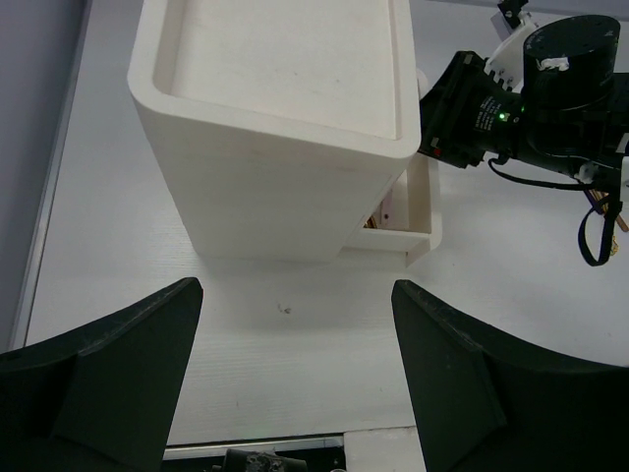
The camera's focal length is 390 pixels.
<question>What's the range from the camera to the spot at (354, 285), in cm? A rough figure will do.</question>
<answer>49 centimeters.</answer>
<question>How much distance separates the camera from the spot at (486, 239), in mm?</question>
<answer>538 millimeters.</answer>
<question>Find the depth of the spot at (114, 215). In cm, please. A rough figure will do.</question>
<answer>47 centimeters.</answer>
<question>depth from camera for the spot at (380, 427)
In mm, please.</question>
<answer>433 millimeters.</answer>
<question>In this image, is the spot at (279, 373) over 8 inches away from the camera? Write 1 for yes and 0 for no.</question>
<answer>1</answer>
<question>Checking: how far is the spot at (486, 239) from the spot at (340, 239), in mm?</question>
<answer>251 millimeters.</answer>
